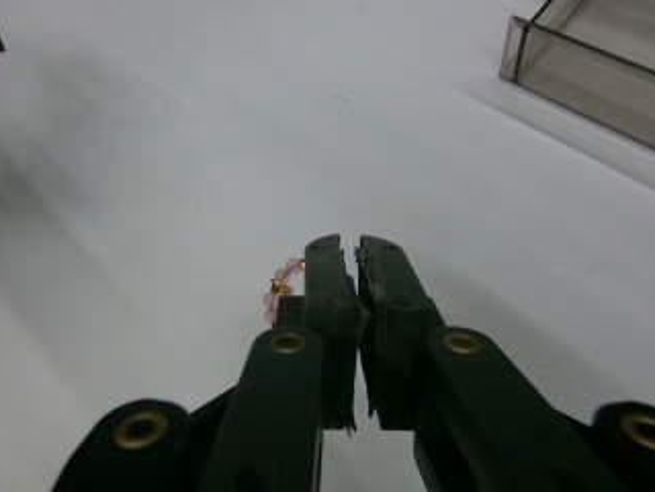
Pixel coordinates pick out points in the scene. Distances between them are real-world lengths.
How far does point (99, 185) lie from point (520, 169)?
18.2cm

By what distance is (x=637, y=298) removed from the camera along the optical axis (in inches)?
5.59

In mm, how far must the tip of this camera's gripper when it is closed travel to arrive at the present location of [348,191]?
69

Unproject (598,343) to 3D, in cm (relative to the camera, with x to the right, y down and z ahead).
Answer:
(8.4, 3.0, 14.0)

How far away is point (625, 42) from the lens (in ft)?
0.569

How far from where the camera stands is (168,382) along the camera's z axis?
6.45 inches

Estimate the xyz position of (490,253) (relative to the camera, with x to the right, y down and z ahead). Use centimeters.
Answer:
(5.6, 0.2, 15.6)

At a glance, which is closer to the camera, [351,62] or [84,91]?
[351,62]

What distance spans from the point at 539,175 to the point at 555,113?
0.088ft

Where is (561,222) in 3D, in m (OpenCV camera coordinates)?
(0.080, -0.008, 0.155)

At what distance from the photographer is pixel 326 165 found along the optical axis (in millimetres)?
182

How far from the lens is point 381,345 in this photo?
0.248 ft

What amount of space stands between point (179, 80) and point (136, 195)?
2.48 inches

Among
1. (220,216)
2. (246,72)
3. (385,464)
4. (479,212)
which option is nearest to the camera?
(385,464)

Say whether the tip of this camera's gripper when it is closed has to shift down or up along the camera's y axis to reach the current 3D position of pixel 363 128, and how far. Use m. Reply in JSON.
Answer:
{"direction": "up", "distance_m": 0.055}

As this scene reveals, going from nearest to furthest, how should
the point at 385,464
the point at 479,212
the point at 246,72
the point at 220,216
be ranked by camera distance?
the point at 385,464
the point at 479,212
the point at 220,216
the point at 246,72

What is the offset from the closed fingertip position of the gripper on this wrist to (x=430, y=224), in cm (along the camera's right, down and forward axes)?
(3.3, -1.4, 5.2)

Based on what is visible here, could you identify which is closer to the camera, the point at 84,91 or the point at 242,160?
the point at 242,160

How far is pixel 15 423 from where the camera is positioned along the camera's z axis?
17.0 centimetres

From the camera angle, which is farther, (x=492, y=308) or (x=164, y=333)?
(x=164, y=333)

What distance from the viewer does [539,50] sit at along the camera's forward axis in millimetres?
166

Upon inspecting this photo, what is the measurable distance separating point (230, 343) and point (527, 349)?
10.2 centimetres

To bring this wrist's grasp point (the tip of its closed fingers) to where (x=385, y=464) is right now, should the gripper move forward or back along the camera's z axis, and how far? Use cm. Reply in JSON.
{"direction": "forward", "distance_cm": 2.7}

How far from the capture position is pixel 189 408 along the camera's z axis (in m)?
0.159

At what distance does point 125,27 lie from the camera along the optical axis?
0.239m

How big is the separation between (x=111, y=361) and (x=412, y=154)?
0.143 m

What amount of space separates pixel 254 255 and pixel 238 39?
0.115 m
